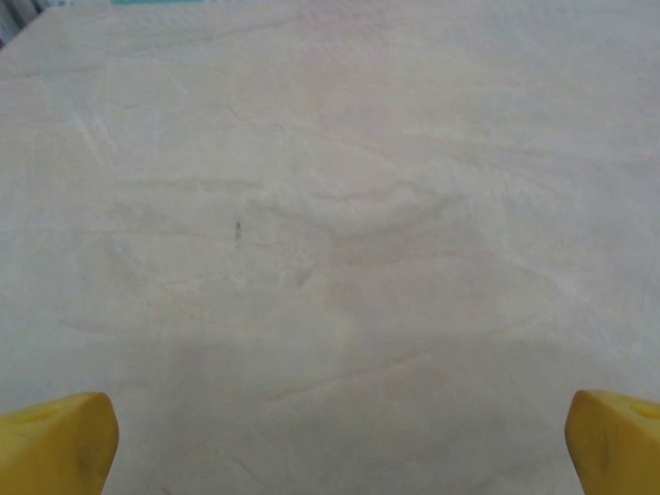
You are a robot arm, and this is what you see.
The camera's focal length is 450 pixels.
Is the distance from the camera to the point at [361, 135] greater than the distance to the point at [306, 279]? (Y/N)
Y

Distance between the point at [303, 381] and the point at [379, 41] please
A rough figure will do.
253 mm

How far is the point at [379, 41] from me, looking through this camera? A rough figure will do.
314 mm

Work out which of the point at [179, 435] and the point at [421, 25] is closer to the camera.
The point at [179, 435]

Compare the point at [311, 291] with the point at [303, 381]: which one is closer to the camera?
The point at [303, 381]

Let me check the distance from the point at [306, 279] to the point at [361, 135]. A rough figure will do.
99 mm

